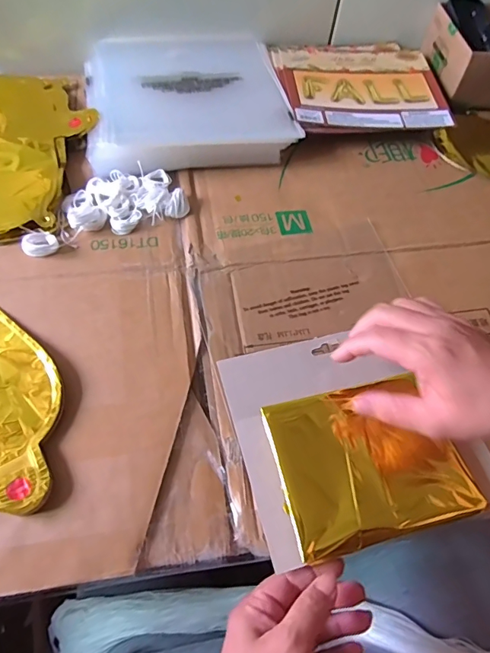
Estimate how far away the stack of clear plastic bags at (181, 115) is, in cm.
52.1
